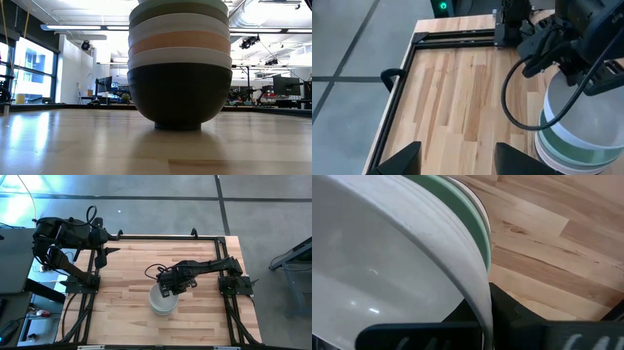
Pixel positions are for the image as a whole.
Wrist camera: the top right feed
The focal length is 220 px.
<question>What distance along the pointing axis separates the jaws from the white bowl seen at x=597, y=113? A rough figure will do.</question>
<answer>About 27 cm.</answer>
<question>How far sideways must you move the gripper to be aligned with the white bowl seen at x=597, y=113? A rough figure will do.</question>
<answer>It comes to 26 cm to the right.</answer>
